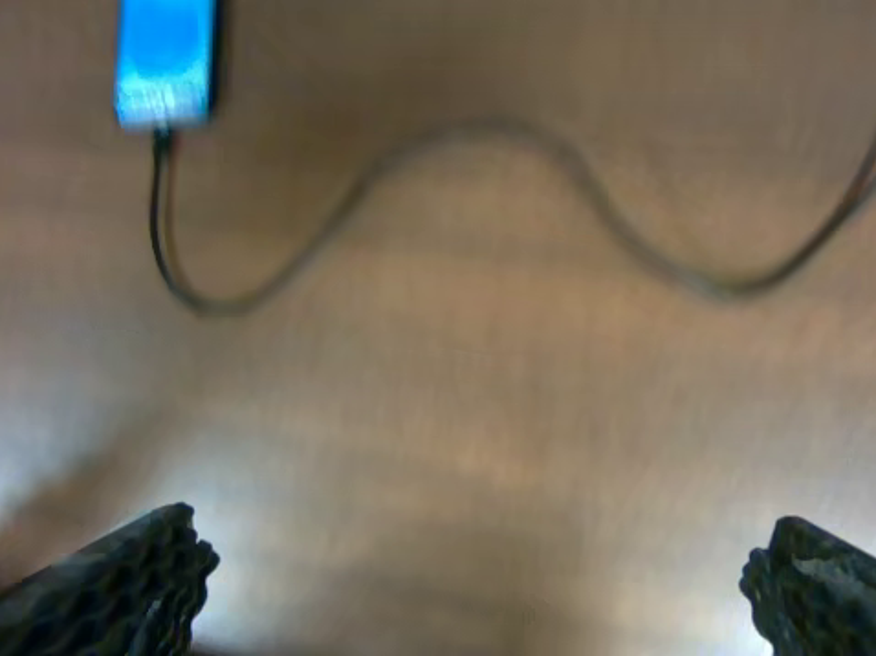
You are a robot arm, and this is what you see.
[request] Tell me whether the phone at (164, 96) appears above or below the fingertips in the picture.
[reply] Above.
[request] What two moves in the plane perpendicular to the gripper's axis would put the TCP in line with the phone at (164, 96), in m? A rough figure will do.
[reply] Left by 0.22 m, up by 0.05 m.
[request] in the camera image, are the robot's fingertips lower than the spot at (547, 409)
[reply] Yes.
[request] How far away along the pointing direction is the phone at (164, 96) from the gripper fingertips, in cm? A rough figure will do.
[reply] About 36 cm.
